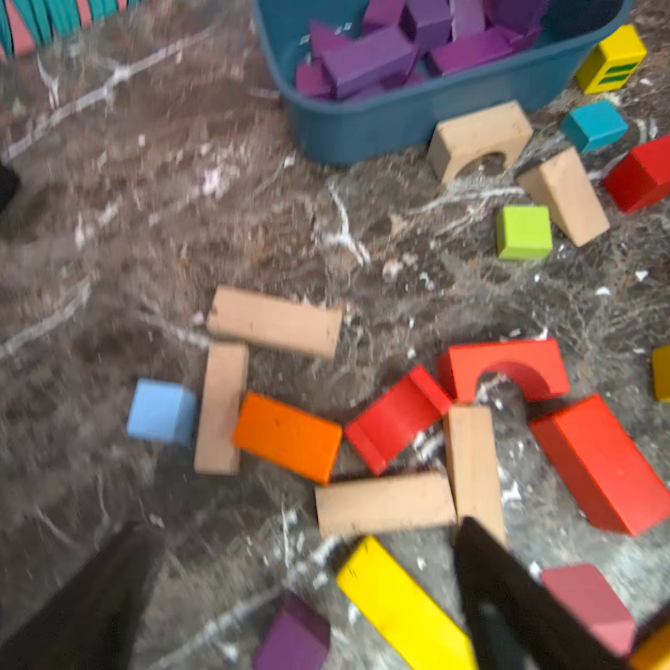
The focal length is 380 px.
i need the depth for the purple brick at pixel (380, 54)
Reply in plain English.
Answer:
It's roughly 274 millimeters from the lens.
How wide does the purple brick at pixel (380, 54) measure? Reply in plain English.
Answer:
It measures about 33 millimeters.
How long does the purple brick at pixel (380, 54) measure from end to end? Reply in plain English.
Answer:
I'd say 65 millimeters.
Along the viewing direction, how far away is the yellow bar at pixel (410, 620)? Reply in plain English.
Answer:
191 millimeters, roughly.
what is distance of the yellow cube at pixel (618, 54) to the camera
Reply in plain English.
Answer:
Roughly 275 millimeters.
